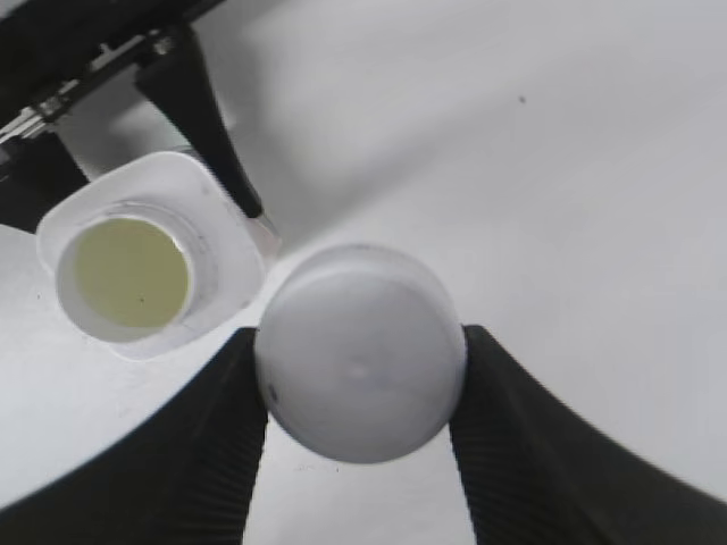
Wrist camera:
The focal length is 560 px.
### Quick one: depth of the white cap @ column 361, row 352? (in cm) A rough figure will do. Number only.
10

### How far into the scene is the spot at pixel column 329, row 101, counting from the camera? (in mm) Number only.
257

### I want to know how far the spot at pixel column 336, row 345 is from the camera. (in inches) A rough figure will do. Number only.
4

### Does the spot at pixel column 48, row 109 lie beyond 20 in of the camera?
No

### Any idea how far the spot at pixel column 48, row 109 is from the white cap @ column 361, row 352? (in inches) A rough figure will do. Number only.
6

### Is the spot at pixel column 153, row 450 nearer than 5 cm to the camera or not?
No

